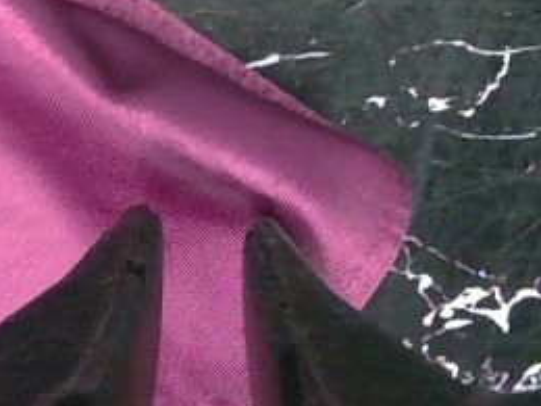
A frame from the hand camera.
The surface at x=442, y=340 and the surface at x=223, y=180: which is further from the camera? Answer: surface at x=442, y=340
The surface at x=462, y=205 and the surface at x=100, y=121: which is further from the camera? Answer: surface at x=462, y=205
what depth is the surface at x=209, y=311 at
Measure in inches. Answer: 7.6
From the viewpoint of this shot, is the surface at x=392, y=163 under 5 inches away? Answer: No
